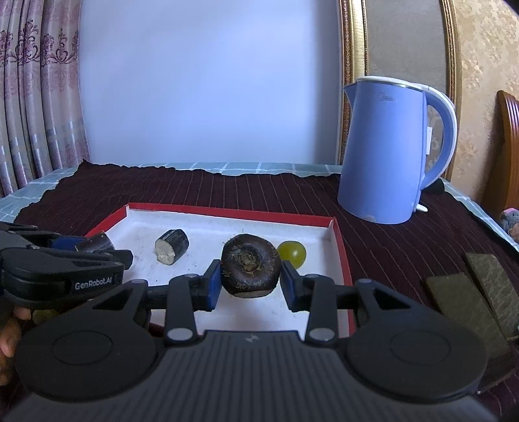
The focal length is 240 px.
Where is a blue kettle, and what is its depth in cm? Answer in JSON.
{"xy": [384, 176], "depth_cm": 33.2}
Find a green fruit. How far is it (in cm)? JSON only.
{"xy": [292, 251], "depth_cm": 25.3}
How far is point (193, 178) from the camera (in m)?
0.538
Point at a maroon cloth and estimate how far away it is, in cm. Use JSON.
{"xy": [399, 255], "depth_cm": 27.6}
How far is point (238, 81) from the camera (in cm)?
76.7
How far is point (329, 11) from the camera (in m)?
0.575
